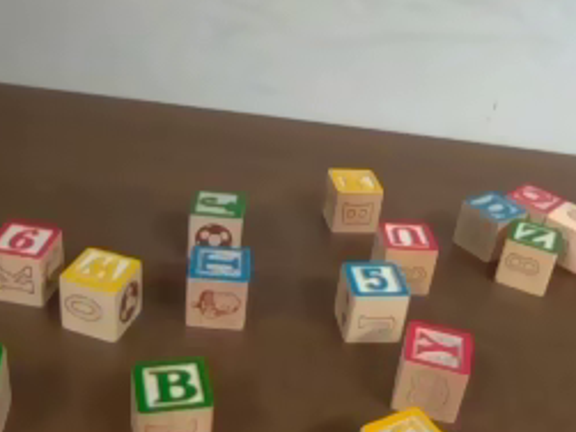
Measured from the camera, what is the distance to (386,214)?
1.644ft

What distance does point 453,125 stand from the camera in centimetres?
61.7

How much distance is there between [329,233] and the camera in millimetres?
476

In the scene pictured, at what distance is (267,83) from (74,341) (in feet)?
1.019

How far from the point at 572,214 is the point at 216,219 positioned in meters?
0.220

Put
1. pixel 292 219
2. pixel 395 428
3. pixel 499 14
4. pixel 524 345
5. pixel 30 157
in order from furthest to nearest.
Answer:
pixel 499 14 → pixel 30 157 → pixel 292 219 → pixel 524 345 → pixel 395 428

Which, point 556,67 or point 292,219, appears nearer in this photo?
point 292,219

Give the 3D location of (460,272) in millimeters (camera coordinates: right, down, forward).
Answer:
(104, 34, 451)

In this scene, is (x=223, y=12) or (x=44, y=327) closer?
(x=44, y=327)

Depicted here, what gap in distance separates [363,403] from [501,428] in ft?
0.211

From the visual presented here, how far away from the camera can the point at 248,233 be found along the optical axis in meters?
0.466

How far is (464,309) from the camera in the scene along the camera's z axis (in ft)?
1.374

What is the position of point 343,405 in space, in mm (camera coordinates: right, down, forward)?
(25, 88, 345)

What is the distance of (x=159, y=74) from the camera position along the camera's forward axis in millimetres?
610

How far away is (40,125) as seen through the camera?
0.563m

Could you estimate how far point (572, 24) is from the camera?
567 millimetres

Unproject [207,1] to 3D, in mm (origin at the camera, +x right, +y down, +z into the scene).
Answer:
(-62, -165, 574)

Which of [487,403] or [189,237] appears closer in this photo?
[487,403]

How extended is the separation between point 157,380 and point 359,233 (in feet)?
0.679

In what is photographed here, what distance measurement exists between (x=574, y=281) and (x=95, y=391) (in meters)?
0.291

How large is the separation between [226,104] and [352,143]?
0.111 m

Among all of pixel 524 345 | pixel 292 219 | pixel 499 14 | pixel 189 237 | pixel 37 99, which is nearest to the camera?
pixel 524 345

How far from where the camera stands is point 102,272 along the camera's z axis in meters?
0.362
